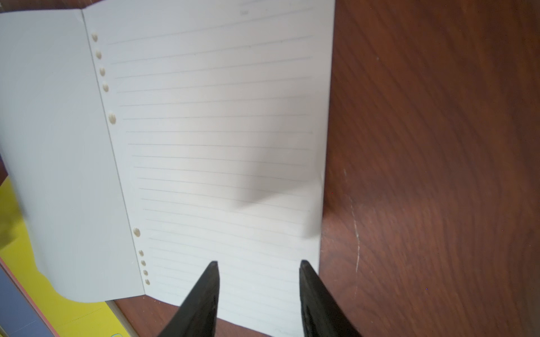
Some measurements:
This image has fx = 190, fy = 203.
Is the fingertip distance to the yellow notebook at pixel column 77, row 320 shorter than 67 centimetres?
yes
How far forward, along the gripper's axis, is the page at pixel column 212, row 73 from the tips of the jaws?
5.7 centimetres
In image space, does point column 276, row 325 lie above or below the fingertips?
below
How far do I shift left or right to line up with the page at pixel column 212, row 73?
left 3.0 centimetres
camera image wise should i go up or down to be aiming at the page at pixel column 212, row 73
up
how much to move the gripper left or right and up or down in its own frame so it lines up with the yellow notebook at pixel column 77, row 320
left 22.1 centimetres / down 16.4 centimetres
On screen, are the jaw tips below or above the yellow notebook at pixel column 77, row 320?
above
